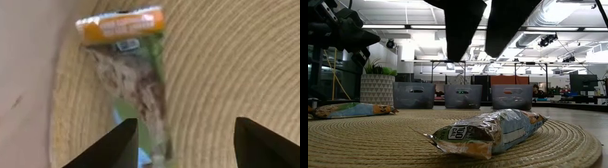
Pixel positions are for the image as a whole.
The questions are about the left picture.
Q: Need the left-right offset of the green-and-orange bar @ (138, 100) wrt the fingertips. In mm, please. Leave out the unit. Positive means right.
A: -19
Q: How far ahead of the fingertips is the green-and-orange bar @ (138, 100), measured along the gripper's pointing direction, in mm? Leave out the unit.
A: 40
